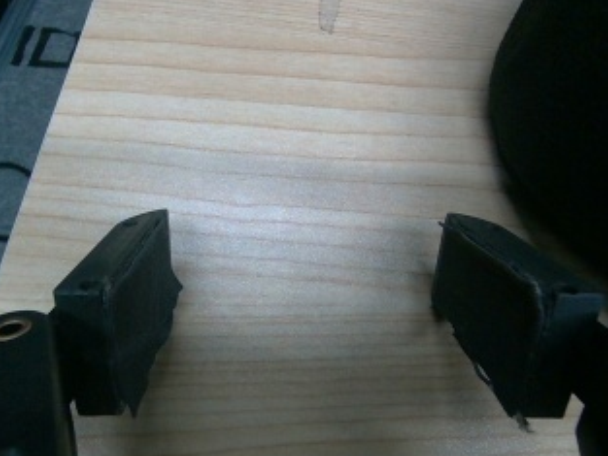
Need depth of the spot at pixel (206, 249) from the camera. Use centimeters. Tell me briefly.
Around 11.5 centimeters.
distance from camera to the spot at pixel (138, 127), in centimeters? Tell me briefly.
Looks like 12.3 centimeters.
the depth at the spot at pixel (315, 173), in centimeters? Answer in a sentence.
It's about 12.5 centimeters away.
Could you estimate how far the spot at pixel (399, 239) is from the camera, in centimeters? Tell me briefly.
Around 12.2 centimeters.
